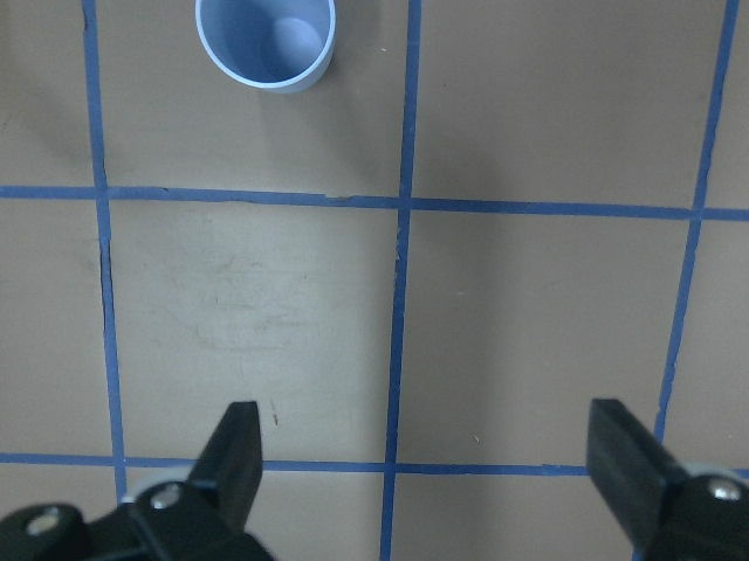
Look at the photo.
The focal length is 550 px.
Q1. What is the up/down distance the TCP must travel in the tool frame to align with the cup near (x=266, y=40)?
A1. 6 inches up.

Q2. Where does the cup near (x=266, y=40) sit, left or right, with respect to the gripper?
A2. Left.

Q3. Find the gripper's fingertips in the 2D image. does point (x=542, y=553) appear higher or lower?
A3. Lower.

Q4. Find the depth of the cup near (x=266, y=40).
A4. About 16 inches.

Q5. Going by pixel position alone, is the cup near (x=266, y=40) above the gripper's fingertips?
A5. Yes.

